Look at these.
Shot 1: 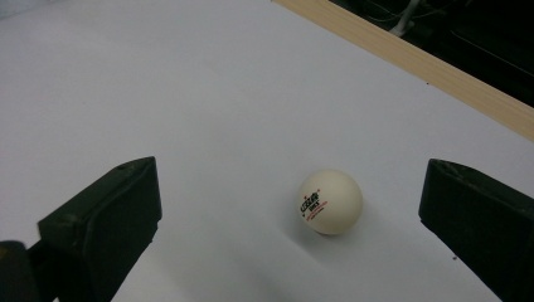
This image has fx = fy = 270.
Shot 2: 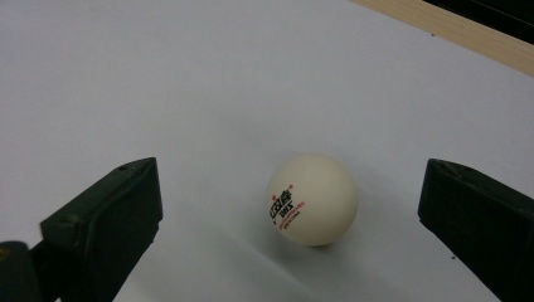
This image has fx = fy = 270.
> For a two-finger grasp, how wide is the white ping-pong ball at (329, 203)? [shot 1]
~3.7cm
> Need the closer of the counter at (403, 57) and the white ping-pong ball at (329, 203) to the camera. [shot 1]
the white ping-pong ball
